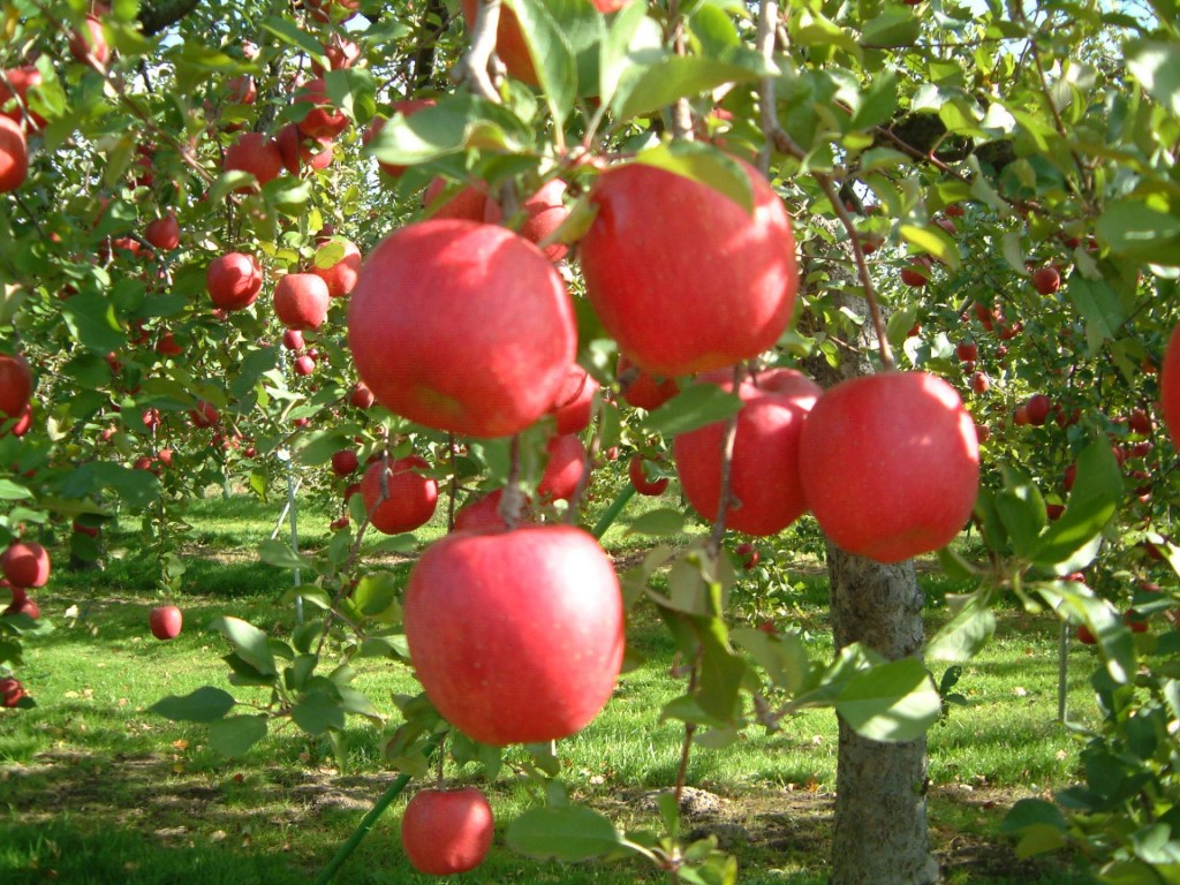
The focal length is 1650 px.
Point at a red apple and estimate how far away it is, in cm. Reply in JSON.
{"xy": [463, 326], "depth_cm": 61.1}
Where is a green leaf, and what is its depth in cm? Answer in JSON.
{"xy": [690, 80], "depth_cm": 62.0}
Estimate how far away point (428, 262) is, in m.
0.617
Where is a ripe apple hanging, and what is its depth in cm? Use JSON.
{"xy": [688, 269], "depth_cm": 64.6}
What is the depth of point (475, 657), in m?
0.637
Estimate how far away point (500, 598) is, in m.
0.635
